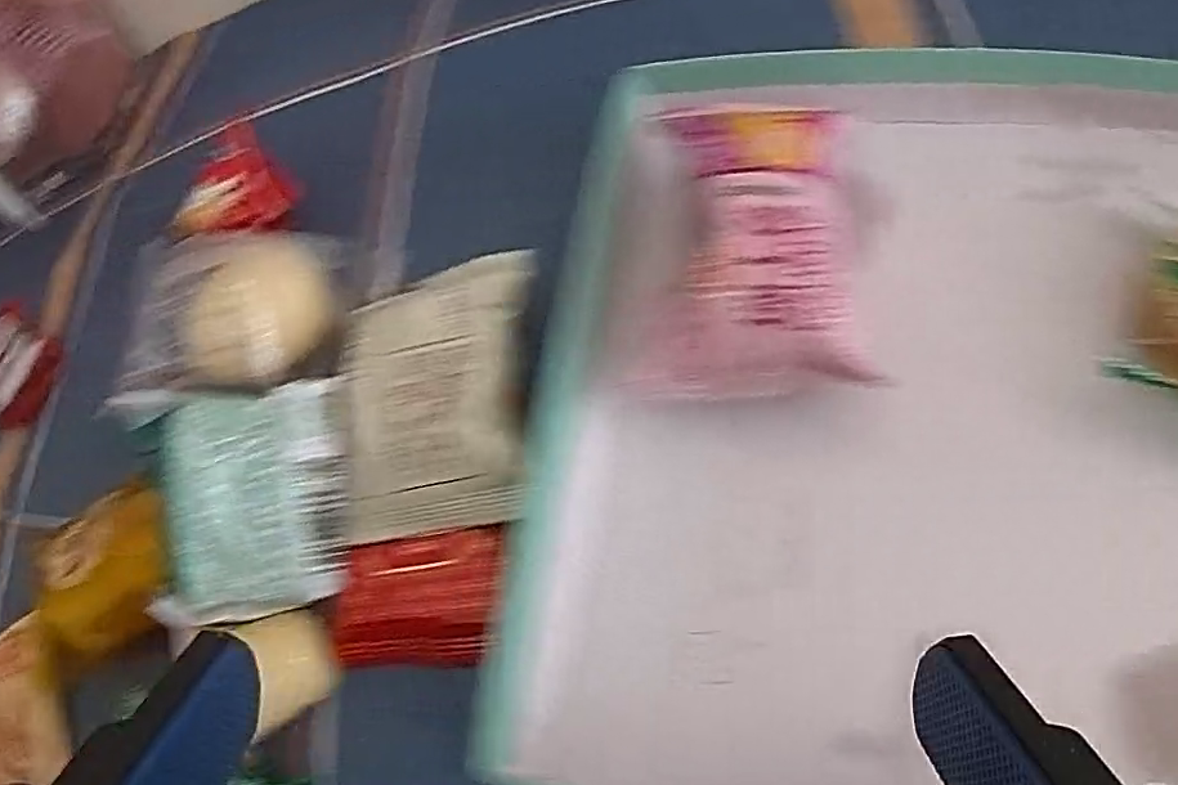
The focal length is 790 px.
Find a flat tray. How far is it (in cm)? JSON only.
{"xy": [554, 400], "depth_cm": 20.6}
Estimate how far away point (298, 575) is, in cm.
20.8
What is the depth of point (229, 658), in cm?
9.3
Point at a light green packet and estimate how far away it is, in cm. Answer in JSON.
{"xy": [251, 516], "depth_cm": 20.2}
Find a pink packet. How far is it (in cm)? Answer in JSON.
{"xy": [760, 259], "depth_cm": 19.4}
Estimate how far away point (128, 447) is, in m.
0.297
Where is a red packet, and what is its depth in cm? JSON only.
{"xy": [419, 600], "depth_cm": 21.2}
